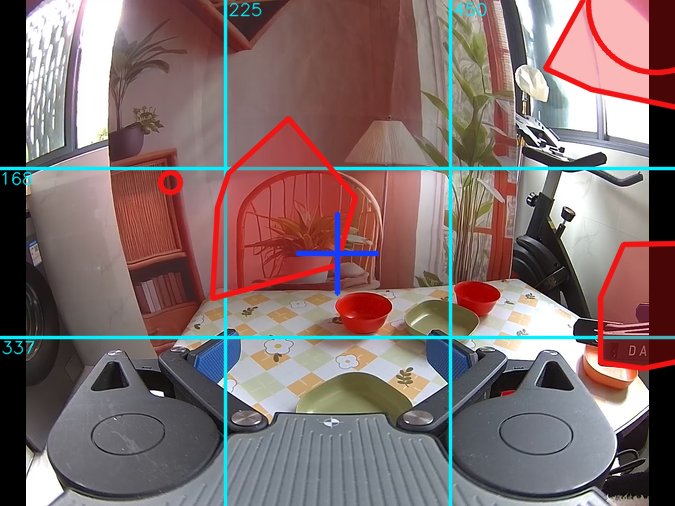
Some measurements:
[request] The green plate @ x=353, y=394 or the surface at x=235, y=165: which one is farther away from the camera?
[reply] The surface at x=235, y=165 is more distant.
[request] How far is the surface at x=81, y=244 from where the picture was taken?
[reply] That's 93.6 cm.
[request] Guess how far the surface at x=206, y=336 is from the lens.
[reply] Looks like 58.3 cm.
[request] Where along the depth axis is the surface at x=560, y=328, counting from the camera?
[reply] It's roughly 53.1 cm from the lens.
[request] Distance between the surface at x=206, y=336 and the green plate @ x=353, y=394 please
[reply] I'd say 34.8 cm.
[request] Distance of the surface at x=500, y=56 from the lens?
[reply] About 68.5 cm.
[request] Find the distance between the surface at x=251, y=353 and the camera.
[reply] Approximately 53.6 cm.
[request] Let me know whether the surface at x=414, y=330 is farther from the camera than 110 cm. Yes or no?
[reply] no
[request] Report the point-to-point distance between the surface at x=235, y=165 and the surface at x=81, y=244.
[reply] Around 91.3 cm, point to point.
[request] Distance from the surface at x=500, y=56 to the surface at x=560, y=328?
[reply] About 88.6 cm, straight-line.
